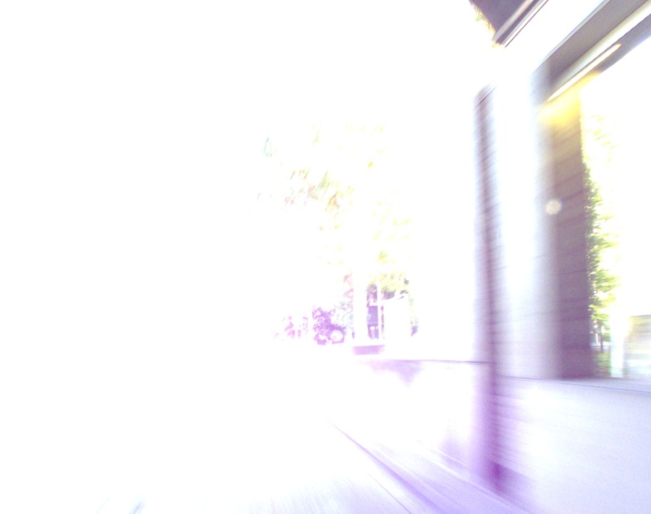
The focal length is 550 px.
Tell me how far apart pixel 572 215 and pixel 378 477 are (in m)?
3.57

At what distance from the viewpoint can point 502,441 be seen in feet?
17.0

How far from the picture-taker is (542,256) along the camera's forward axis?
4.65m

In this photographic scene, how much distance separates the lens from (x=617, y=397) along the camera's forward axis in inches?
142

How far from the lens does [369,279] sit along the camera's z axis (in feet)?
81.5

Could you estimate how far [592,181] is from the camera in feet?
15.8

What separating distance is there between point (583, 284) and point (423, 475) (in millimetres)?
2598

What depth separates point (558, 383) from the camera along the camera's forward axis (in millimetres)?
4234

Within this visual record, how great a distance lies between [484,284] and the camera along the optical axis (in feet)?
18.6

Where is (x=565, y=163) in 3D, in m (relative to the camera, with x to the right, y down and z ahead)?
(1.78, -0.65, 4.79)

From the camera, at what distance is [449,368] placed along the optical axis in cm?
614

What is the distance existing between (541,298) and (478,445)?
5.54 ft

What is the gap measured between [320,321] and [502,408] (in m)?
48.2

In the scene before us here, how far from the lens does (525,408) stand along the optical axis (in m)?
4.61

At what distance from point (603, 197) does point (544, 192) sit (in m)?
0.45

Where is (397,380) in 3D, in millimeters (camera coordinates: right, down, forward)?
(986, 1802, 8036)

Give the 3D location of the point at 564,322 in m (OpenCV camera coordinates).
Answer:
(1.78, 0.54, 4.59)

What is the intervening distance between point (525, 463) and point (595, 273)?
5.11 ft
